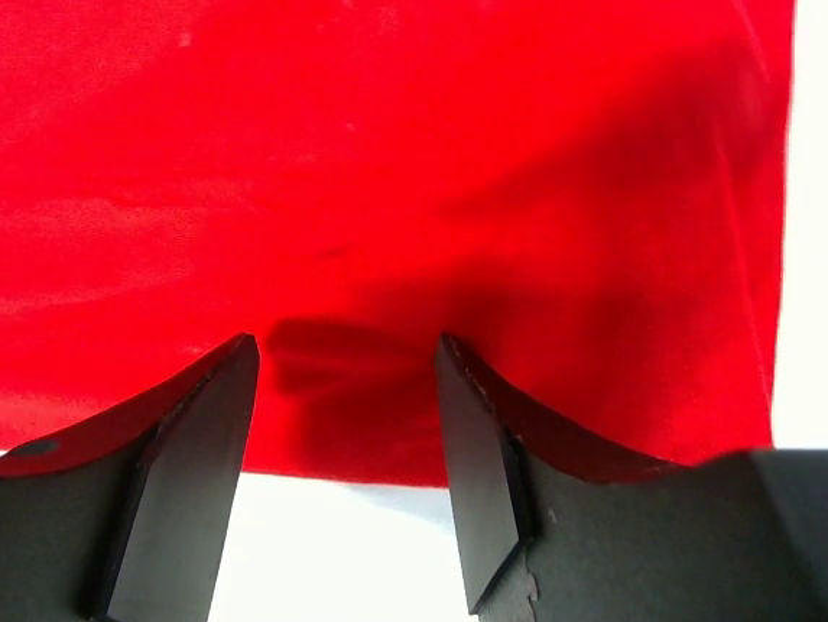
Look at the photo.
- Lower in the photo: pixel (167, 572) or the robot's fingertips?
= Pixel (167, 572)
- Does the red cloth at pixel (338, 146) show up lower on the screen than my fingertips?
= No
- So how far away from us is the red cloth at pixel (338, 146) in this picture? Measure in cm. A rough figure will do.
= 14
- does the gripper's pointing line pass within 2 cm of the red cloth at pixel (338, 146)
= No
